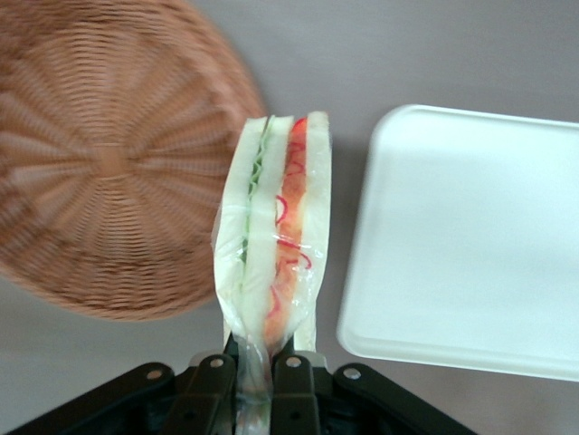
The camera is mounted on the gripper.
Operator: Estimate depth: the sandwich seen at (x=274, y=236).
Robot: ~0.133 meters.
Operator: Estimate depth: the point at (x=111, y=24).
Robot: ~0.276 meters.
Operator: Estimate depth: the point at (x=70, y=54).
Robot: ~0.287 meters.
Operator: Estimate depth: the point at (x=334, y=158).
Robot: ~0.322 meters.
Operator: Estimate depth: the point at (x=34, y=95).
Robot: ~0.301 meters.
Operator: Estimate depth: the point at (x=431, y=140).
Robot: ~0.311 meters.
